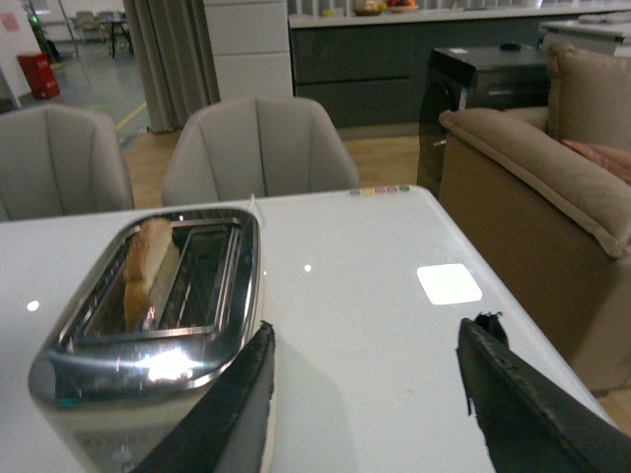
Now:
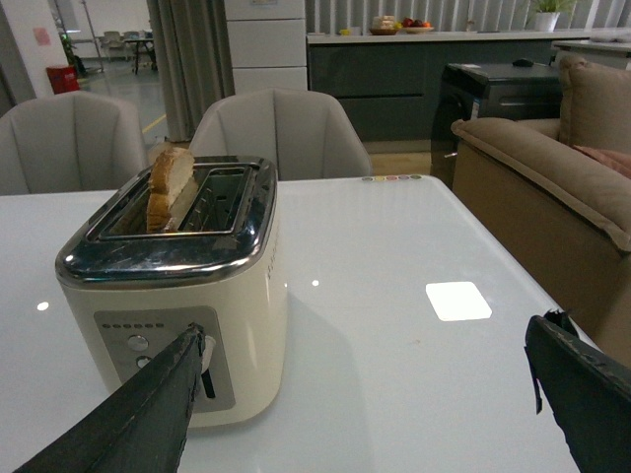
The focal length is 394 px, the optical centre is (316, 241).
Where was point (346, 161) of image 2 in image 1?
[333, 170]
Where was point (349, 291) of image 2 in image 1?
[339, 330]
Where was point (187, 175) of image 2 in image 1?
[166, 245]
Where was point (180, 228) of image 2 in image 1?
[162, 317]
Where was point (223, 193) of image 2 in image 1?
[205, 252]
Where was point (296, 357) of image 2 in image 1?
[288, 413]
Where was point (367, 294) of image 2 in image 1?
[357, 333]
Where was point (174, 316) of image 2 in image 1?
[158, 432]
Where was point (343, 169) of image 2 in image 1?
[330, 179]
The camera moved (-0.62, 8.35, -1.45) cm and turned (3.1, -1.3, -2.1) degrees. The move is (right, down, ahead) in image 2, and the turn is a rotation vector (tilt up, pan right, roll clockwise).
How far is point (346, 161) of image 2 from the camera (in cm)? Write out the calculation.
Same point in image 1: (333, 170)
Lens distortion: small
Without the rotation = (333, 170) rotated by (-3.1, 1.3, 2.1) degrees = (344, 193)
Parallax in y = 193 − 161 = 32 px
Pixels from centre = 193 − 241 = -48 px
Depth = (focal length × move down − pixels from centre × move ahead) / parallax = (394 × 8.35 − (-48) × (-1.45)) / 32 = (3289.9 − 69.6) / 32 = 3220.3 / 32 = 100.6 cm
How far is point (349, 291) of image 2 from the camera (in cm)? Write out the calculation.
Same point in image 1: (339, 330)
Lens distortion: small
Without the rotation = (339, 330) rotated by (-3.1, 1.3, 2.1) degrees = (345, 354)
Parallax in y = 354 − 291 = 63 px
Pixels from centre = 354 − 241 = 113 px
Depth = (focal length × move down − pixels from centre × move ahead) / parallax = (394 × 8.35 − 113 × (-1.45)) / 63 = (3289.9 − (-163.85)) / 63 = 3453.75 / 63 = 54.8 cm
